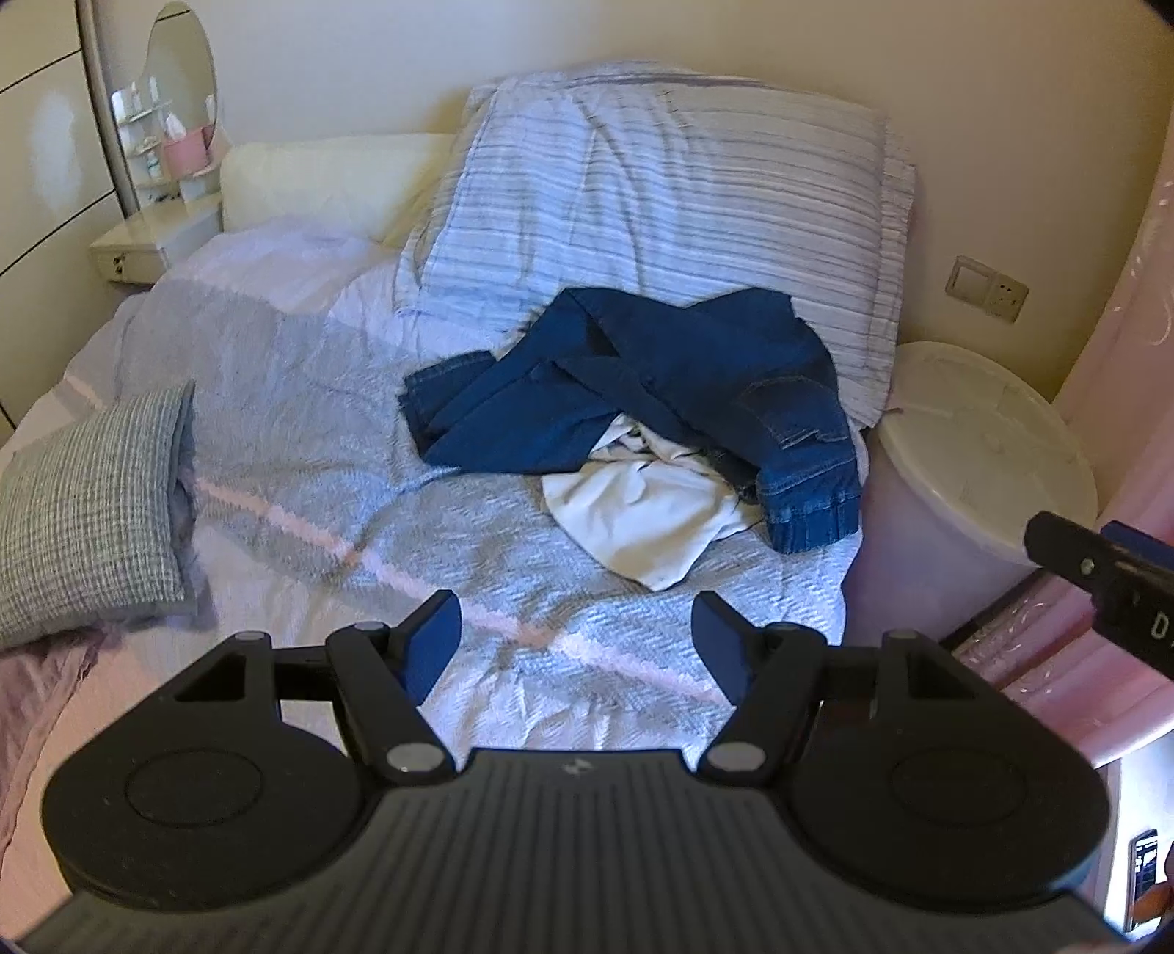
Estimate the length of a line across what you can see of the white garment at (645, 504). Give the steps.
True span ≈ 17.0 cm
Edges: (595, 560), (694, 451)
Span in the image = √((694 − 595)² + (560 − 451)²) = 147 px
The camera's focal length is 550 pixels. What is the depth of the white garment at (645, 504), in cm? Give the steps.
Depth = focal length × true span / span in the image = 550 × 17.0 / 147 = 63.6 cm
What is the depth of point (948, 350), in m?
0.872
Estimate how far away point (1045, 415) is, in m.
0.771
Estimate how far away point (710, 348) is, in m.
0.669
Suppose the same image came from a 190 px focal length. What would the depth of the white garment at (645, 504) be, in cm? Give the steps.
Depth = focal length × true span / span in the image = 190 × 17.0 / 147 = 22.0 cm
